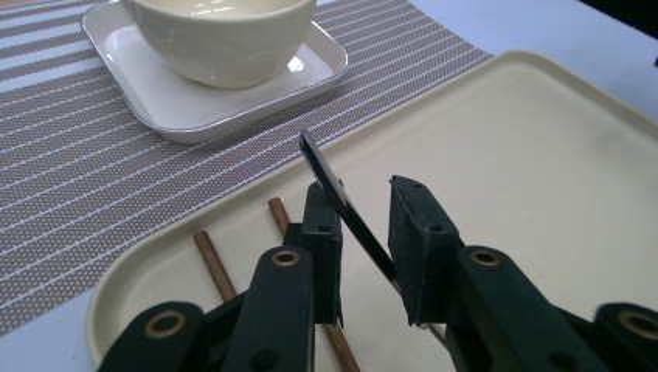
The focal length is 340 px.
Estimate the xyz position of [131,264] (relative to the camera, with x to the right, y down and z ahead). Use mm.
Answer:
(-88, 35, 148)

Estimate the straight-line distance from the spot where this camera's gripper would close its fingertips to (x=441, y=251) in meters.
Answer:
0.042

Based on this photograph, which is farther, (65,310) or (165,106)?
(165,106)

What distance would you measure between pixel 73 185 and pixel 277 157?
0.109 meters

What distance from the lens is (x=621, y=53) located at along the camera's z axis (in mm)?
356

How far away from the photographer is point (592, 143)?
25.7 cm

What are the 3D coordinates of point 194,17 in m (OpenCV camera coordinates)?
(-0.066, -0.082, 0.163)

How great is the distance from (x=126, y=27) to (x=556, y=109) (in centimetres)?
35.0

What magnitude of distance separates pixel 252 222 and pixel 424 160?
118mm

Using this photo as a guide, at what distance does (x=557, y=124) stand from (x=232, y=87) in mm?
250

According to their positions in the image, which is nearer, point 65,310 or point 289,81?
point 65,310

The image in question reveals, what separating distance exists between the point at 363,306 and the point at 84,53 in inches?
10.07

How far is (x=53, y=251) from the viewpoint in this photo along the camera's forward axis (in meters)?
0.156

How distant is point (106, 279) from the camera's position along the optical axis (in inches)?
5.47

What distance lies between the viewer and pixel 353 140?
0.693 feet

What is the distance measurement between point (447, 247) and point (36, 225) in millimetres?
190

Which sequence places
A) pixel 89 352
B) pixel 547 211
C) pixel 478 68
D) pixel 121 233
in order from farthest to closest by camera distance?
1. pixel 478 68
2. pixel 547 211
3. pixel 121 233
4. pixel 89 352

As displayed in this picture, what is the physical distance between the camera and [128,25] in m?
0.258

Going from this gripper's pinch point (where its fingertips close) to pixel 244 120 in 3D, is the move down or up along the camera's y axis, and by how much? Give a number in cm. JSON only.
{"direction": "up", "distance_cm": 4.8}

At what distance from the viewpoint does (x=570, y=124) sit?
0.877 ft

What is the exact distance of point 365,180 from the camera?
0.669 ft

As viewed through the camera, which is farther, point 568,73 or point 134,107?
point 568,73

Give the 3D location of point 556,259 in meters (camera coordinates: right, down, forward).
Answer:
(0.130, 0.042, 0.192)

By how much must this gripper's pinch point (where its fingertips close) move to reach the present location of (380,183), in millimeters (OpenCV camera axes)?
(21, -9, 91)

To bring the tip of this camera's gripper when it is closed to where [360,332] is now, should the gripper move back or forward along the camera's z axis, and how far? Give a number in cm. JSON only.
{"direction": "forward", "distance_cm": 4.0}

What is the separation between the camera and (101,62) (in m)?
0.235

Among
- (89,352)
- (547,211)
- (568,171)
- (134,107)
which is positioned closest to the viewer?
(89,352)
